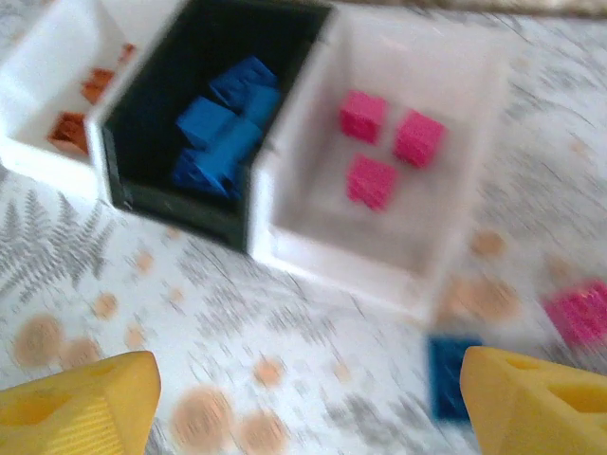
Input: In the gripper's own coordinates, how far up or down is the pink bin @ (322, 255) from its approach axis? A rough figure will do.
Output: 4 centimeters down
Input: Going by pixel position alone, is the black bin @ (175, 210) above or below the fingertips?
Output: above
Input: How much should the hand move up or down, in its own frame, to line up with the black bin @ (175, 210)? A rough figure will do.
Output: 3 centimeters down
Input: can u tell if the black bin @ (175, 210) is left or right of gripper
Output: left
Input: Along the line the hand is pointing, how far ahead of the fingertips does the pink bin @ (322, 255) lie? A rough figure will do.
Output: ~13 centimeters
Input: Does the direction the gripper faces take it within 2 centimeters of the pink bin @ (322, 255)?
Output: no
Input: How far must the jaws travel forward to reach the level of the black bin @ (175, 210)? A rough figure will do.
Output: ~17 centimeters
